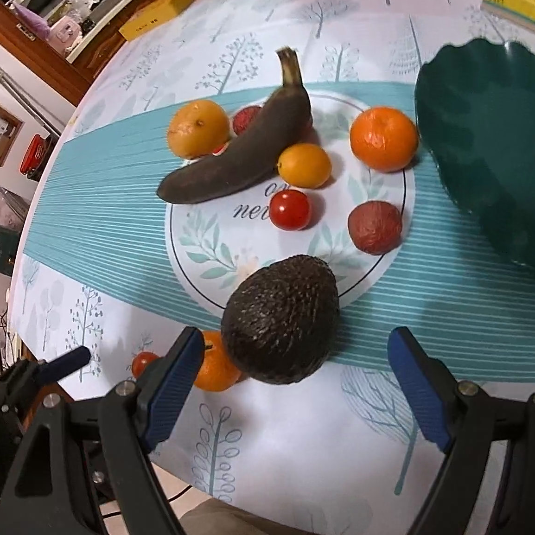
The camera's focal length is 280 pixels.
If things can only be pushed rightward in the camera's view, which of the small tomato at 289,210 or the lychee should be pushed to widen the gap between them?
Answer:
the lychee
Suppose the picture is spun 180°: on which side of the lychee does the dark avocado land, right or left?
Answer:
right
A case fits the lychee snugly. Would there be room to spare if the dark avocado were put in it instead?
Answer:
no
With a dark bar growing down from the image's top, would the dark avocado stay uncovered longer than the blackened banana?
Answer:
yes
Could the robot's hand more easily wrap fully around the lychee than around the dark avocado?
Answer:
yes
